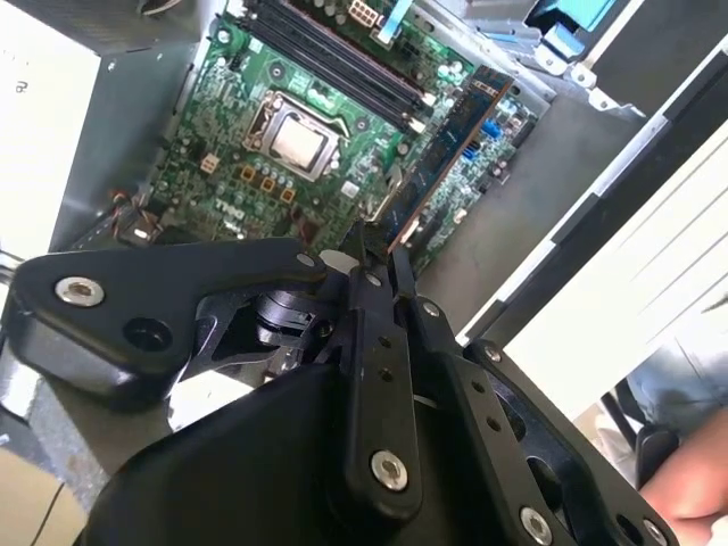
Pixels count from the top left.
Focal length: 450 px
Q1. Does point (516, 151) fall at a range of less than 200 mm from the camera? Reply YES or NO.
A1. NO

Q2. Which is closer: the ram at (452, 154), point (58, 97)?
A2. the ram at (452, 154)

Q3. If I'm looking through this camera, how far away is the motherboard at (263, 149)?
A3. ~364 mm

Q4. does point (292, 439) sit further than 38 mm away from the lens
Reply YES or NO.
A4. YES

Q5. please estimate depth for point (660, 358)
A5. ~756 mm

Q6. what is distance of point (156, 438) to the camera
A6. ~64 mm

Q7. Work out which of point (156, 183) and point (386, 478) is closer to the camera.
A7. point (386, 478)

